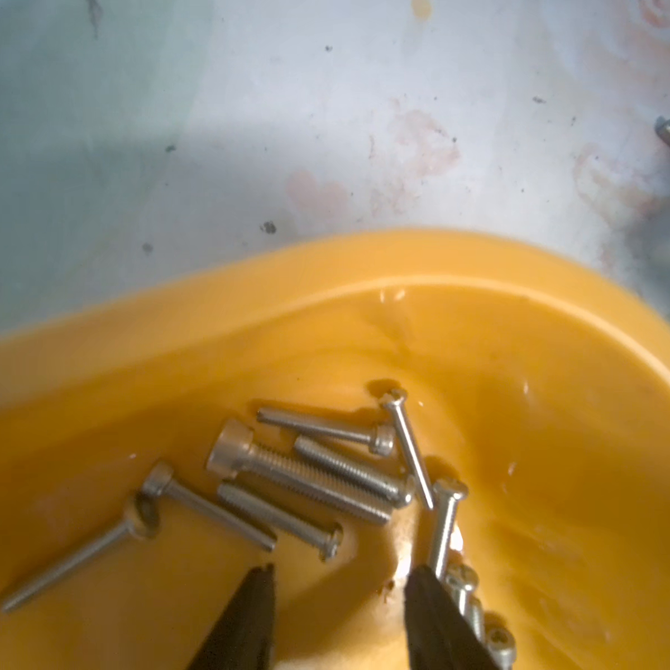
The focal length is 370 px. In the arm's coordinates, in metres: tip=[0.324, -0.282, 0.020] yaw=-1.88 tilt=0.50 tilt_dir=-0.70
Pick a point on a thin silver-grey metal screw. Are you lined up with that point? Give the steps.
Thin silver-grey metal screw: pixel (322, 538)
Going straight down, the gripper lands at: (336, 564)
Offset right in the picture: about -0.005 m
Offset up in the picture: about 0.008 m
Picture right, in the arm's axes = (cos(yaw), sin(yaw)) = (cos(-1.88), sin(-1.88)) = (-0.304, -0.953)
Picture up, in the arm's axes = (-sin(yaw), cos(yaw)) = (0.953, -0.304)
Move = offset right * picture right + offset up * picture up = -0.005 * (-0.304, -0.953) + 0.008 * (0.953, -0.304) = (0.009, 0.002) m
Target = tip + move = (0.324, -0.282) + (0.009, 0.002) = (0.333, -0.280) m
Length of the move = sqrt(0.009^2 + 0.002^2) = 0.009 m
Lined up (within 0.02 m)? 0.009 < 0.02, so yes
